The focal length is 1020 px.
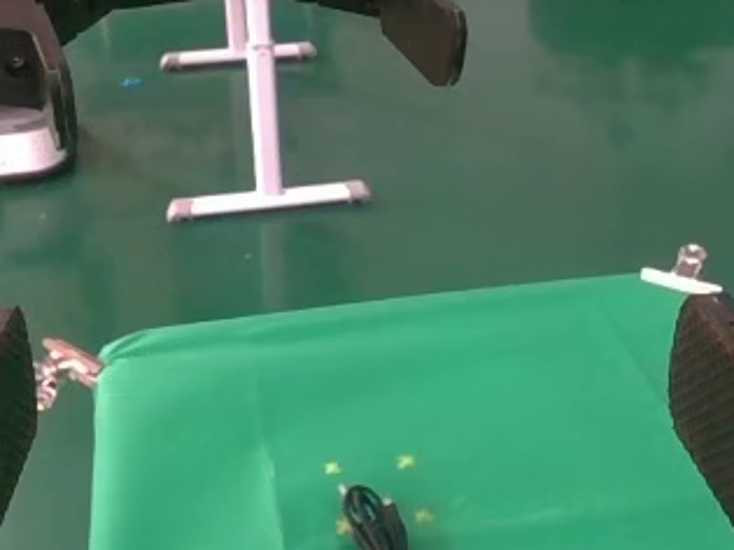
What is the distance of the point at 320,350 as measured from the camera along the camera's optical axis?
919 mm

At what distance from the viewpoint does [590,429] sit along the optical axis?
0.845m

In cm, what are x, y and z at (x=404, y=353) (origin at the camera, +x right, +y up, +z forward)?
(3.2, -7.0, 92.0)

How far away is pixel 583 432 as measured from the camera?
2.759 ft

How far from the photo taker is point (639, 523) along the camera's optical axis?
0.762 metres

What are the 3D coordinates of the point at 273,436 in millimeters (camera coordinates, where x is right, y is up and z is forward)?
(-77, -131, 823)

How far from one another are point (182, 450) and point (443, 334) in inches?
10.81

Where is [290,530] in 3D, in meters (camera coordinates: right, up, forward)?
(-0.057, -0.187, 0.741)

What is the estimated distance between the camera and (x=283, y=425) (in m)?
0.834

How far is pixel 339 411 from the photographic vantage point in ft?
2.794

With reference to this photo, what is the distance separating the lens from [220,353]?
0.910 m

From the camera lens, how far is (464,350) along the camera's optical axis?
0.928 meters

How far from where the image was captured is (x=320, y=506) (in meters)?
0.760
